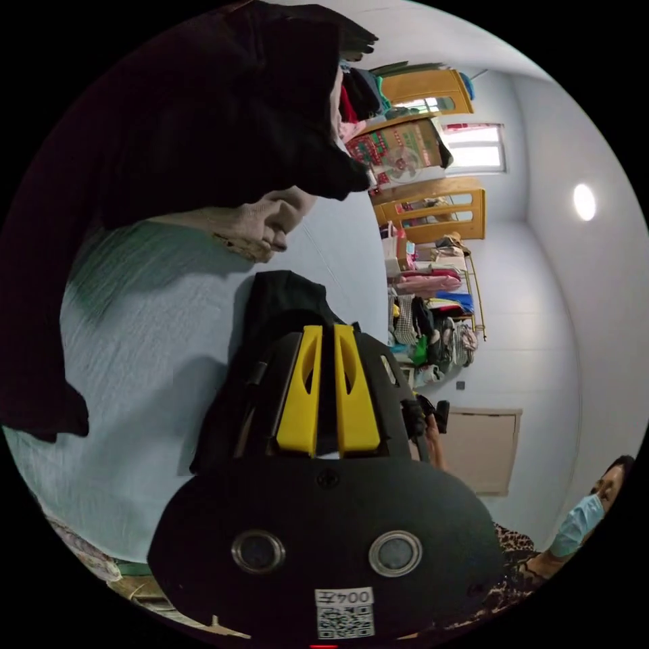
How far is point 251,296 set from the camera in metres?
0.281

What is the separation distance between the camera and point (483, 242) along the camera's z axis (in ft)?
7.819

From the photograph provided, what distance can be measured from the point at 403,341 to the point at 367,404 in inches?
76.35

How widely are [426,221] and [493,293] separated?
1656 mm

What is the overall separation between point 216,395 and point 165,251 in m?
0.200

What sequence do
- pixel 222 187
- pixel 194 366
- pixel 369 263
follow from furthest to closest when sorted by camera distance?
1. pixel 369 263
2. pixel 194 366
3. pixel 222 187

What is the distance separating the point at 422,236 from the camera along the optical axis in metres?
2.813

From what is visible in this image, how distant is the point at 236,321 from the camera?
0.865ft

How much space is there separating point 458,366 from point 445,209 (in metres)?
2.466

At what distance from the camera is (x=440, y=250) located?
7.720ft

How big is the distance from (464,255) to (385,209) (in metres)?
1.442

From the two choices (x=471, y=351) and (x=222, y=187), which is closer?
(x=222, y=187)

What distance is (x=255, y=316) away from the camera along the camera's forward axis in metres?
0.260

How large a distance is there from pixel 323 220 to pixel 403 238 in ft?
8.183

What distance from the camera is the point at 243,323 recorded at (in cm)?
27.3

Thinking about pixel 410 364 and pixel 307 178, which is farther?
pixel 410 364

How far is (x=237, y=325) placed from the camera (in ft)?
0.867

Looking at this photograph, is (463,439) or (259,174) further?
(463,439)

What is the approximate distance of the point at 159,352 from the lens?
0.558 feet

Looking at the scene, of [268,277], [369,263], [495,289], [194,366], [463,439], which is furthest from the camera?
[495,289]

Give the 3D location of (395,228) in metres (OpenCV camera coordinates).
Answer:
(1.095, -1.633, 2.659)

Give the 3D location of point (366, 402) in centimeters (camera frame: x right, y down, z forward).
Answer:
(1.6, 2.9, 7.4)

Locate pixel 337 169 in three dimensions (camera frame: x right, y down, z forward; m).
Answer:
(0.008, -0.126, 0.117)
